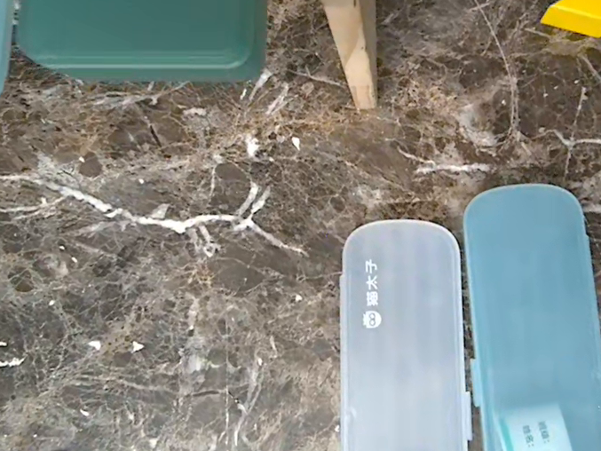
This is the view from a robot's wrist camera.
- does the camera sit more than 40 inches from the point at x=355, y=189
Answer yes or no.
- no
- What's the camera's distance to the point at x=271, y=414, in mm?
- Depth: 402 millimeters.
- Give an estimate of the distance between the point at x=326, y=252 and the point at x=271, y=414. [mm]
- I'd say 101 millimeters.
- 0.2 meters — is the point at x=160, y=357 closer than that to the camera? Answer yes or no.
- no
